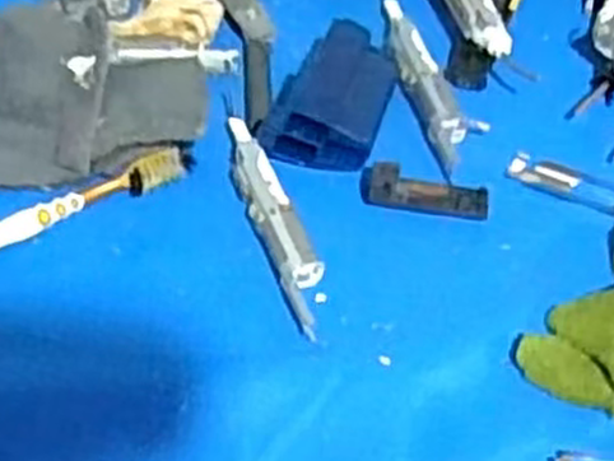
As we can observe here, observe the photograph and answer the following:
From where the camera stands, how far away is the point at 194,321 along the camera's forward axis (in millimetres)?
445

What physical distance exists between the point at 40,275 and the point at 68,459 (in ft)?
0.315

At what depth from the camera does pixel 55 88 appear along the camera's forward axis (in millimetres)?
508

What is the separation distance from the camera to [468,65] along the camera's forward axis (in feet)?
1.809

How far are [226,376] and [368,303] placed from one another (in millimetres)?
73

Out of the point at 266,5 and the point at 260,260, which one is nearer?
the point at 260,260

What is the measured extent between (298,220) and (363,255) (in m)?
0.034

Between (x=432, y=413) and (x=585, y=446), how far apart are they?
6.4 cm

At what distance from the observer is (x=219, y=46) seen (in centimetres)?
55.2

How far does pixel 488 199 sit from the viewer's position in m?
0.492

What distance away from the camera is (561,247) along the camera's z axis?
1.569ft

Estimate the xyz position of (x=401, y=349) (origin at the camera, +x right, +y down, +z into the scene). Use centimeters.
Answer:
(4.1, 5.2, 43.8)

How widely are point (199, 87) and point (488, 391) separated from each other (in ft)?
0.688

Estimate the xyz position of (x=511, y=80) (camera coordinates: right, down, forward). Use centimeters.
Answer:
(11.1, -8.0, 55.0)

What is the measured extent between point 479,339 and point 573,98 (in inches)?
6.75

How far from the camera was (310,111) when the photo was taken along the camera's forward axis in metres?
0.490

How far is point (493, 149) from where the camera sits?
519 mm

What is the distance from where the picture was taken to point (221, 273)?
1.510ft

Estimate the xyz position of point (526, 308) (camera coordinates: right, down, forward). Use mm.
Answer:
(99, 35, 453)
